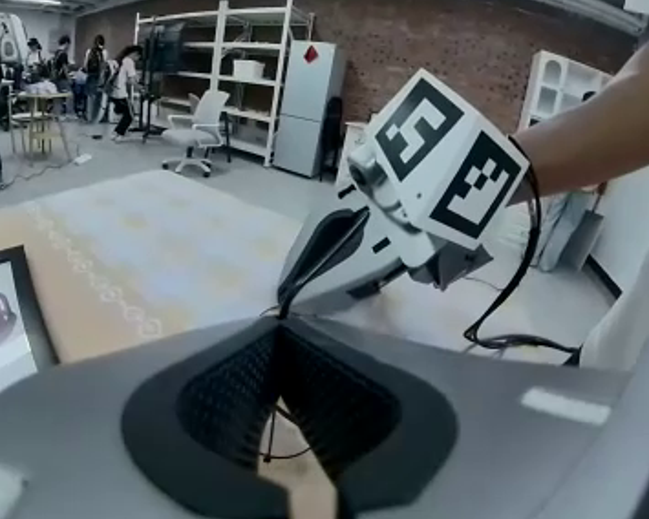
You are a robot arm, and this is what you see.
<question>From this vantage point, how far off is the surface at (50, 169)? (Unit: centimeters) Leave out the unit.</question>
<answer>172.7</answer>
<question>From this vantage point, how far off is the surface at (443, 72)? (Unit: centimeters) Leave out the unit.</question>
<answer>249.2</answer>
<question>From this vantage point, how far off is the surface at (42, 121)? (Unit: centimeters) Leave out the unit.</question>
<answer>168.8</answer>
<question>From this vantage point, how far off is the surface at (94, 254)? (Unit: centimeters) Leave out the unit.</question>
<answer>21.8</answer>
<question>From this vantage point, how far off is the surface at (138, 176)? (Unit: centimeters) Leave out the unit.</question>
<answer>37.8</answer>
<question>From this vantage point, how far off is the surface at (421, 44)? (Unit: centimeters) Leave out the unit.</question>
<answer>241.1</answer>
